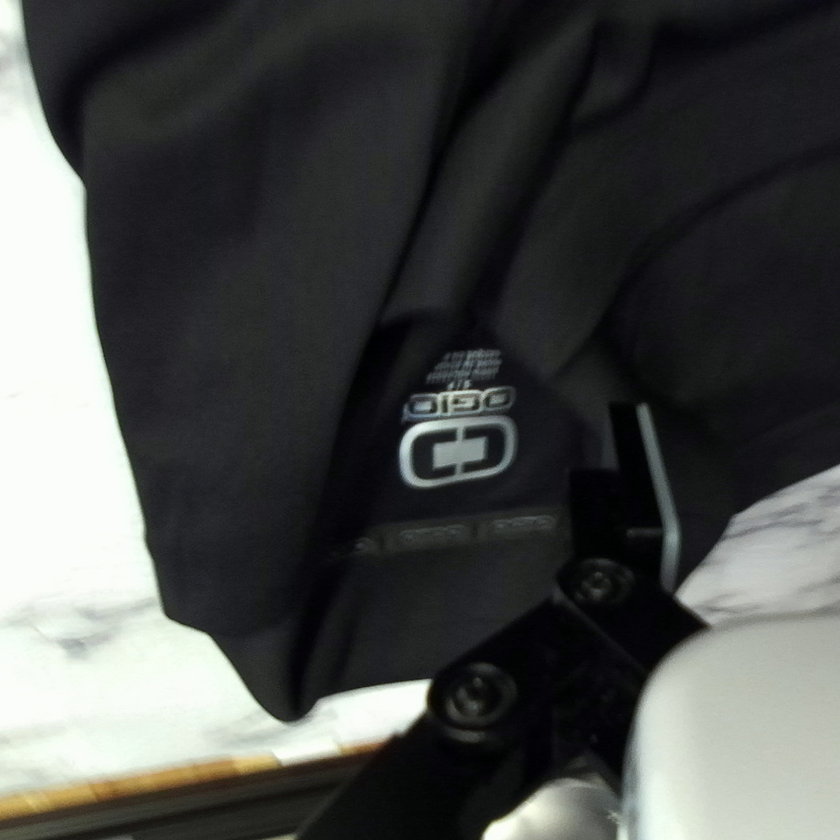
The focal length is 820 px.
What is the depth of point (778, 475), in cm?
30.3
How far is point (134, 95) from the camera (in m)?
0.18
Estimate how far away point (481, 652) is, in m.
0.10
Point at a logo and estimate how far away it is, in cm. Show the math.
Pixel: (461, 447)
Edge pixels: (399, 458), (515, 443)
Size in pixels = sqrt((515 - 399)**2 + (458 - 443)**2) = 117 px
Real size ~ 3.8 cm
Distance from the camera = focal length * real size / size in pixels = 820 * 3.8 / 117 = 26.6 cm
